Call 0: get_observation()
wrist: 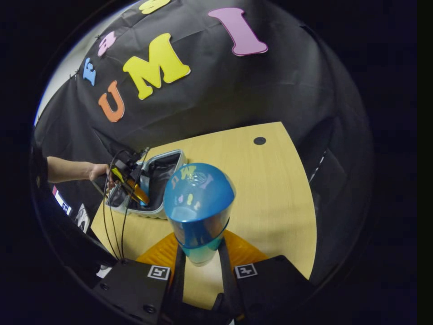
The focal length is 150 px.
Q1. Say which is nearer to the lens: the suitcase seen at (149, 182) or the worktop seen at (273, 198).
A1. The worktop.

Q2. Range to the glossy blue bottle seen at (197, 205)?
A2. ~6.1 cm.

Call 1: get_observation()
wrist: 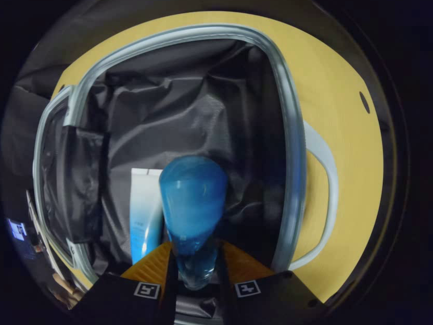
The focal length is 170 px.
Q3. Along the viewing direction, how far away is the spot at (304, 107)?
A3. ~22.3 cm.

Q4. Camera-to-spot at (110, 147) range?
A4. ~20.4 cm.

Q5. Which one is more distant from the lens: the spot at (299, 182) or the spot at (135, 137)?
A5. The spot at (135, 137).

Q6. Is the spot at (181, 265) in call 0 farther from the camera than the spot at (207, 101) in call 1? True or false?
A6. False.

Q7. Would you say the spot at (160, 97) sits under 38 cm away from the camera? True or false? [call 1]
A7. True.

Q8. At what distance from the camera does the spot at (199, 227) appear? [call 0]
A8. ~6.2 cm.

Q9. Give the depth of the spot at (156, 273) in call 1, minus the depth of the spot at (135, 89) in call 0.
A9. -63.0 cm.

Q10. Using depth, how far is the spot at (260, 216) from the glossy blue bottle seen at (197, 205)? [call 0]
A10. ~39.5 cm.

